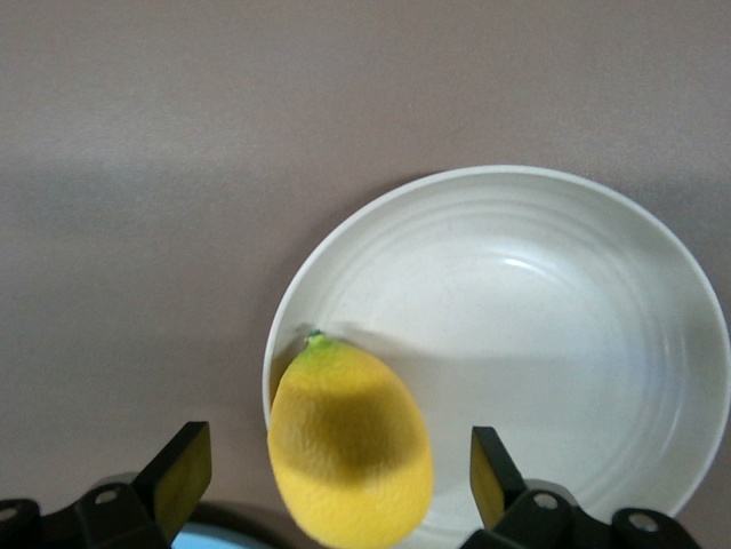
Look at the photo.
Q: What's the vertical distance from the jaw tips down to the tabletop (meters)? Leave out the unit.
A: 0.055
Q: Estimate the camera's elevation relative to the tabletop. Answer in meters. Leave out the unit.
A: 0.202
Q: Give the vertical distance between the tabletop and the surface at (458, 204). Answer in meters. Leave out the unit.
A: 0.016
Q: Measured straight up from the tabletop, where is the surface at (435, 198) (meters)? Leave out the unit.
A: 0.019
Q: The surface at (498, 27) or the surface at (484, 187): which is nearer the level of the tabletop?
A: surface at (498, 27)
